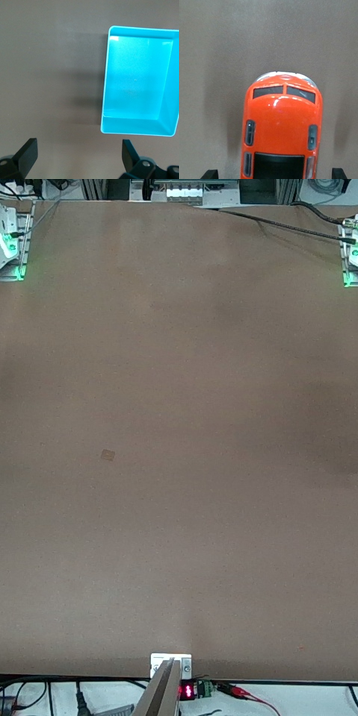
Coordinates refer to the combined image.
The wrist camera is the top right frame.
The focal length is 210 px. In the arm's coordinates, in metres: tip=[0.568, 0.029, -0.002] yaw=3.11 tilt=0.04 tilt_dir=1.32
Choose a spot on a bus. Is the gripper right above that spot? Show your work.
Bus: at (282, 125)
Where the gripper would land: (276, 175)
Error right in the picture ≈ 0.007 m
Error up in the picture ≈ 0.052 m
Picture right, in the arm's axes = (cos(yaw), sin(yaw)) = (cos(3.11), sin(3.11)) = (-1.000, 0.032)
Picture up, in the arm's axes = (-sin(yaw), cos(yaw)) = (-0.032, -1.000)
Move = error right × picture right + error up × picture up = 0.007 × (-1.000, 0.032) + 0.052 × (-0.032, -1.000) = (-0.009, -0.052) m
New position = tip + move = (0.568, 0.029) + (-0.009, -0.052) = (0.559, -0.023) m
Length of the move = √((-0.009)² + (-0.052)²) = 0.053 m
Lined up (within 0.02 m)? 0.053 ≥ 0.02, so no
